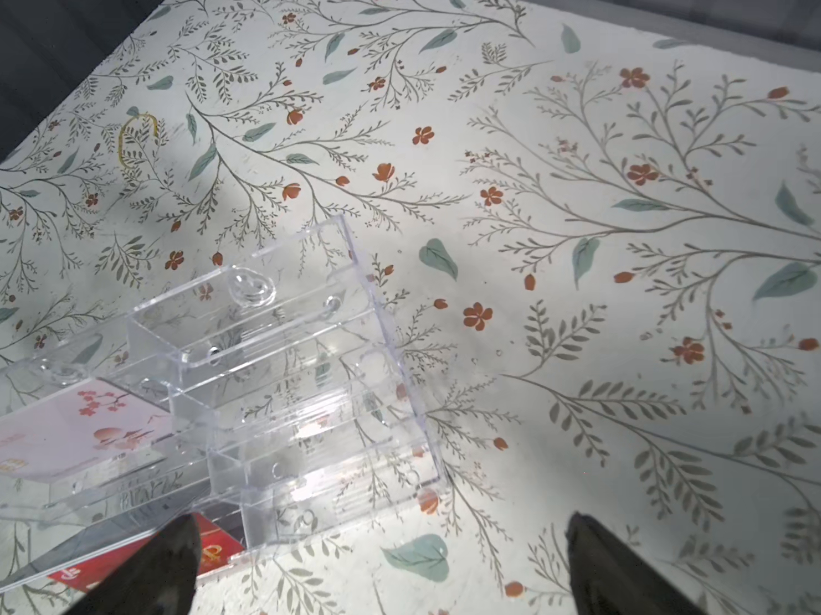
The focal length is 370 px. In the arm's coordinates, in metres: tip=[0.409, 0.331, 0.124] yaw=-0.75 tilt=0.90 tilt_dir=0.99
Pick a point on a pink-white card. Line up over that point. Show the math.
Pink-white card: pixel (62, 430)
Spot straight below the gripper: (426, 517)
Offset right in the picture ≈ -0.152 m
Offset up in the picture ≈ 0.036 m
Picture right, in the arm's axes = (cos(yaw), sin(yaw)) = (cos(-0.75), sin(-0.75)) = (0.732, -0.682)
Picture up, in the arm's axes = (-sin(yaw), cos(yaw)) = (0.682, 0.732)
Move = offset right × picture right + offset up × picture up = -0.152 × (0.732, -0.682) + 0.036 × (0.682, 0.732) = (-0.087, 0.130) m
Goal = tip + move = (0.409, 0.331) + (-0.087, 0.130) = (0.322, 0.461) m
Distance to move = √((-0.087)² + 0.130²) = 0.156 m
Lined up before moving (within 0.02 m)? 0.156 ≥ 0.02, so no
